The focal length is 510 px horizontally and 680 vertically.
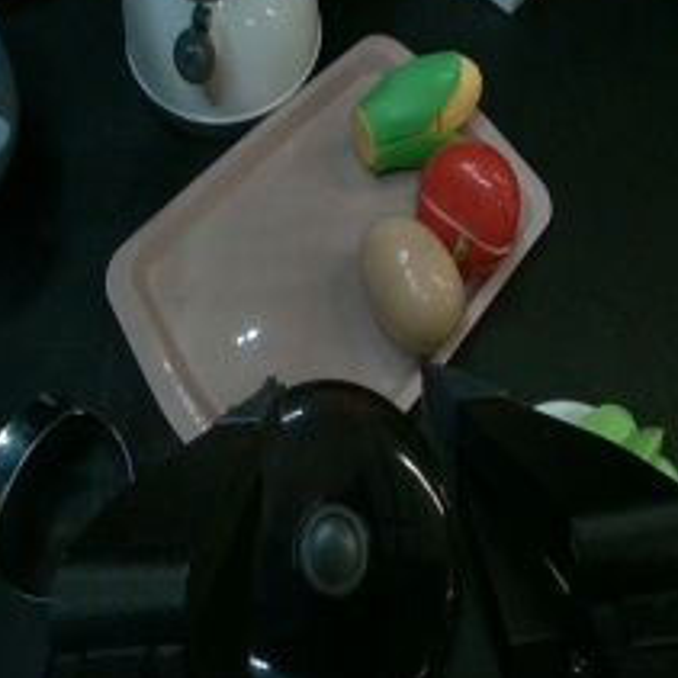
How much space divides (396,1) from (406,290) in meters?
0.23

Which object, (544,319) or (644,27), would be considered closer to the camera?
(544,319)

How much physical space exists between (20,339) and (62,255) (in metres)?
0.04

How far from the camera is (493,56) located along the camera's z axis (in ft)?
1.27

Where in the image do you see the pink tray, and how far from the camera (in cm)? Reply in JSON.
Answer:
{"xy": [239, 274], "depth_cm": 31.0}

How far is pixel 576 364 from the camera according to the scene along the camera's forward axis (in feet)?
0.99

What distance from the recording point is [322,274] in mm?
312

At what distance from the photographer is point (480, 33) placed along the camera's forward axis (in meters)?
0.40

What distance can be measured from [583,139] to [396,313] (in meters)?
0.20

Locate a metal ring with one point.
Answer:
[17,480]

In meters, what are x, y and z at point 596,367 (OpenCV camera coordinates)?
(0.155, 0.013, 0.301)

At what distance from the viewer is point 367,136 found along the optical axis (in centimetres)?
31.9

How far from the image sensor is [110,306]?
0.30m

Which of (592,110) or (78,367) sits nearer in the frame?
(78,367)

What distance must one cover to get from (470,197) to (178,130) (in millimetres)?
202

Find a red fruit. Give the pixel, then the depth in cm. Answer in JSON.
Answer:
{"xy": [467, 200], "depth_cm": 28.8}

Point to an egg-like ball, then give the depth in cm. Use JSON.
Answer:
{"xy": [412, 277], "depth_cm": 26.7}

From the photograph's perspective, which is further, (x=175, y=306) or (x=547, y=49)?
(x=547, y=49)

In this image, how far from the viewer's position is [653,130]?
1.215ft

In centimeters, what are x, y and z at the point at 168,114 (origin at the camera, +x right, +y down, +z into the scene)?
(-11.7, -11.6, 34.1)

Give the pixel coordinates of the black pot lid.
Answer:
[326,538]

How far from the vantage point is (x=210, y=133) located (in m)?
0.34
